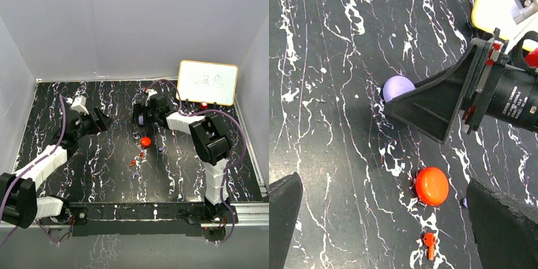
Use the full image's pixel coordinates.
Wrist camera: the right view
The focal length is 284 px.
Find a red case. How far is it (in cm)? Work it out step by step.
Location: (432, 186)
Endpoints: (432, 167), (432, 205)
Apparent size = 205 − 167 = 38 px
Actual size ≈ 4.9 cm
Distance from the camera = focal length × actual size ÷ apparent size = 284 × 4.9 ÷ 38 = 36.6 cm
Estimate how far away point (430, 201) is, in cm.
34.9
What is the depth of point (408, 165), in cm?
36.6
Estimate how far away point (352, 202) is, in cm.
30.8
